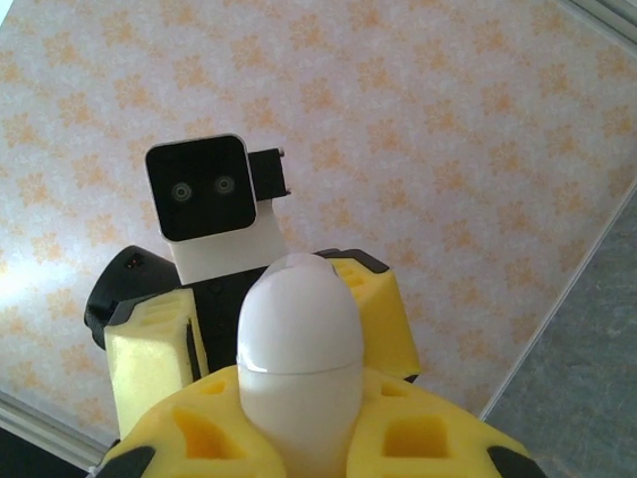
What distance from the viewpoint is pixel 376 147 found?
69.7cm

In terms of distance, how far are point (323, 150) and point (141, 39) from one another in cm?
32.7

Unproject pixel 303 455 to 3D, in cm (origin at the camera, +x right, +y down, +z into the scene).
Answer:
(-0.2, 3.0, 6.2)

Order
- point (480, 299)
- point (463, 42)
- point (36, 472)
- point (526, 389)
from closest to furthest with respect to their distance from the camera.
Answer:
point (526, 389)
point (463, 42)
point (480, 299)
point (36, 472)

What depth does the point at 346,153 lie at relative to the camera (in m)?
0.697

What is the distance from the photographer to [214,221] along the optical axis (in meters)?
0.187

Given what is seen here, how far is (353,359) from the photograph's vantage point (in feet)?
0.235

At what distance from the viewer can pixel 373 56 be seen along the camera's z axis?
2.223 feet

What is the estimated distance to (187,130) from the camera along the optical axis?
0.687m

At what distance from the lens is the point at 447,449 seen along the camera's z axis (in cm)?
6.4

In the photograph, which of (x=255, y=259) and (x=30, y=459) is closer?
(x=255, y=259)

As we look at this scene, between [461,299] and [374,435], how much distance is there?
705 mm

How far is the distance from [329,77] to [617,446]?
590mm

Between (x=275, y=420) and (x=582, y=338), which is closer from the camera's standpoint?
(x=275, y=420)

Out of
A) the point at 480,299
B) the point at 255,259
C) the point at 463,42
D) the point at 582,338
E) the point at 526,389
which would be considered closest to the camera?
the point at 255,259

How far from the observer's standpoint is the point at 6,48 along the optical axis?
0.668 meters

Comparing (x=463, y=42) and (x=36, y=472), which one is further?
(x=36, y=472)

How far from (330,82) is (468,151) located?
0.244 metres

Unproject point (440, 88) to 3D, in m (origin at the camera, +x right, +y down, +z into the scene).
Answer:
(0.191, -0.235, 0.686)

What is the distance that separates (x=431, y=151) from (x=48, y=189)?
611mm

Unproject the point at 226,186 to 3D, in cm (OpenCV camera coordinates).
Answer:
(-3.9, -2.2, 18.6)

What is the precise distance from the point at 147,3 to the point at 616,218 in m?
0.762

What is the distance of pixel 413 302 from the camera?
731 mm
